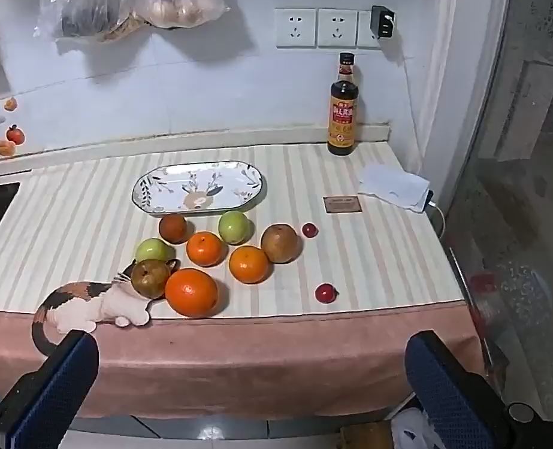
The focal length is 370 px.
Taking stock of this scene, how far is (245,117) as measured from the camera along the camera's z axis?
2.793 feet

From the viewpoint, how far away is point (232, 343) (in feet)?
1.740

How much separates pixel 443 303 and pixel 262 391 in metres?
0.337

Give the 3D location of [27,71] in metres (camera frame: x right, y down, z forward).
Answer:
(-0.579, -0.365, 0.673)

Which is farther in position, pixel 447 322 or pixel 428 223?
pixel 428 223

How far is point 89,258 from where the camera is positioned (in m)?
0.644

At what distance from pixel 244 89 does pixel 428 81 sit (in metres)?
0.409

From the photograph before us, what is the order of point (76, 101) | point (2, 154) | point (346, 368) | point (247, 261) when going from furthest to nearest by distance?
point (2, 154)
point (76, 101)
point (247, 261)
point (346, 368)

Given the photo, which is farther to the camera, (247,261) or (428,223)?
(428,223)

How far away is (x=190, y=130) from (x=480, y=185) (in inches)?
26.98

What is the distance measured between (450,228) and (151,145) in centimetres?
77.6

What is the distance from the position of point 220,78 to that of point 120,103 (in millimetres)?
244

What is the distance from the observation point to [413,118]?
2.769 ft

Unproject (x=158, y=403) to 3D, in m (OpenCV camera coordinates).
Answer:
(-0.208, 0.323, 0.584)

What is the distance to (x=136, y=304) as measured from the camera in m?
0.575

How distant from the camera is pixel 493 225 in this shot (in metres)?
0.681

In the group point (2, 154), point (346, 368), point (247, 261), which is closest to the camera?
point (346, 368)

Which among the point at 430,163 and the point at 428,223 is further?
the point at 430,163

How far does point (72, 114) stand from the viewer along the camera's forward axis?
2.566ft

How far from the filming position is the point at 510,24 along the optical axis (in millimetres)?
512

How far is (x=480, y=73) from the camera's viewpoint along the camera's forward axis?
0.631m

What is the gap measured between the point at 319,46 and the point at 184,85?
0.309 meters

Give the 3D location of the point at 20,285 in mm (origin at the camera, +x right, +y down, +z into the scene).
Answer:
(-497, 119, 591)
